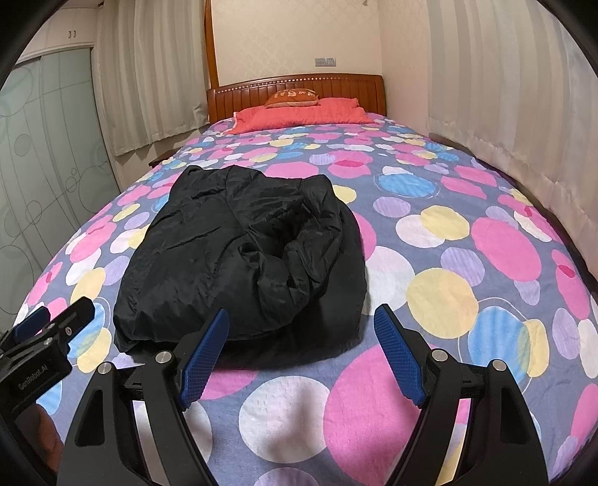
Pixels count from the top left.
**Question:** Does this frame include the jacket? Yes or no?
**Answer:** yes

**Question:** is the surface at (247, 104) nearer to camera compared to the surface at (201, 303)
Yes or no?
**Answer:** no

**Question:** camera to the surface at (421, 350) distance pls
**Answer:** 74 millimetres

